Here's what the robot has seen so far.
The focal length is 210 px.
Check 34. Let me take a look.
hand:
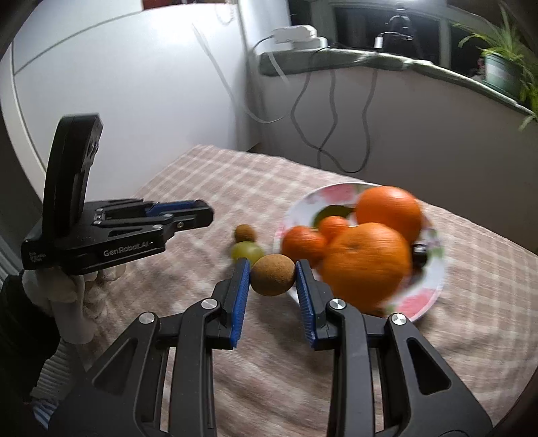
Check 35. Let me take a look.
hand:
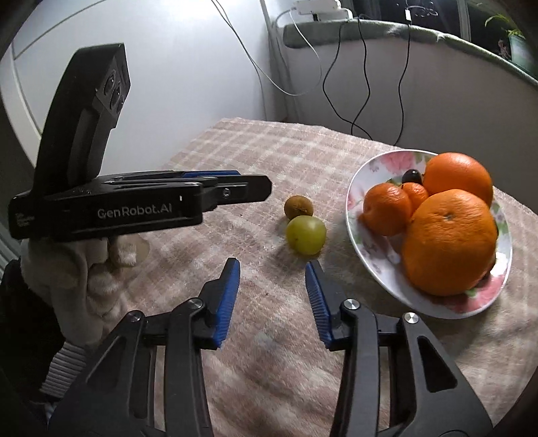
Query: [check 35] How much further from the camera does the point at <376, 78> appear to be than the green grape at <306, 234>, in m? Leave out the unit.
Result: 0.218
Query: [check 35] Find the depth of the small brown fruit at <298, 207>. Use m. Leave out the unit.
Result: 0.185
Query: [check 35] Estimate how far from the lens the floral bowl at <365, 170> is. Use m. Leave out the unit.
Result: 0.180
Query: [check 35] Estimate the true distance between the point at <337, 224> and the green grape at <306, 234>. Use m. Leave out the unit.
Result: 0.045
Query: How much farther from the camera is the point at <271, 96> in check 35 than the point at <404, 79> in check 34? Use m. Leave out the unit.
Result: 0.236
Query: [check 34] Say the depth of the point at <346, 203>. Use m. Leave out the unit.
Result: 0.238
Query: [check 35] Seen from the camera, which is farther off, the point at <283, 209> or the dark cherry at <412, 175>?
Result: point at <283, 209>
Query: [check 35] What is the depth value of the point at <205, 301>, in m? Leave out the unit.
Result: 0.080
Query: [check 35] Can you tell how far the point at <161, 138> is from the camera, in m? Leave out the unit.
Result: 0.364
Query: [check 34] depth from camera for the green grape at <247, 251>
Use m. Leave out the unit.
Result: 0.203
